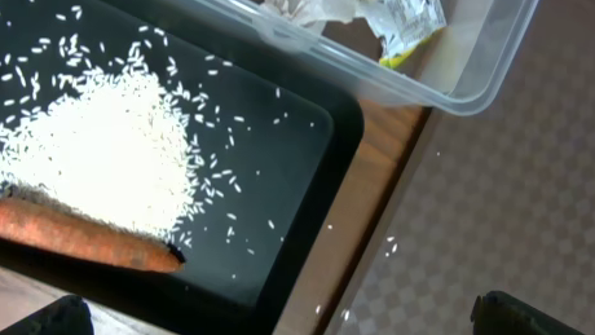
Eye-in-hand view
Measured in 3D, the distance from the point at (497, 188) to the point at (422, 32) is 137 mm.
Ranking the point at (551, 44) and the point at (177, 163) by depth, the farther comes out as the point at (551, 44).
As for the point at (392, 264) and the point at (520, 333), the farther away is the point at (392, 264).
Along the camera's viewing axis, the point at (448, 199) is 330 mm out.
